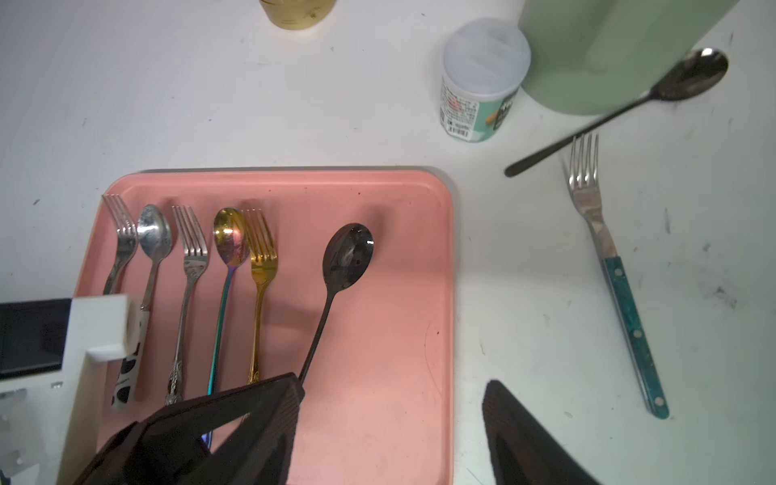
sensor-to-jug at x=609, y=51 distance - 7.4 inches.
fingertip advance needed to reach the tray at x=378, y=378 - 3.9 inches.
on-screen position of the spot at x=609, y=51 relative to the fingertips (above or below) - Above.
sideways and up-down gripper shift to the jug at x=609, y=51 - 5.9 inches right and 4.4 inches up.
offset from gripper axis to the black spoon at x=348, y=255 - 1.4 inches left and 0.9 inches down.
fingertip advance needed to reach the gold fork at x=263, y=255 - 6.6 inches.
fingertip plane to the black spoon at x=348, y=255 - 5.2 inches.
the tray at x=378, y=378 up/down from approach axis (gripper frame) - 4.7 inches down.
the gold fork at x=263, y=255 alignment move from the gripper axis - 4.9 inches left and 1.7 inches down.
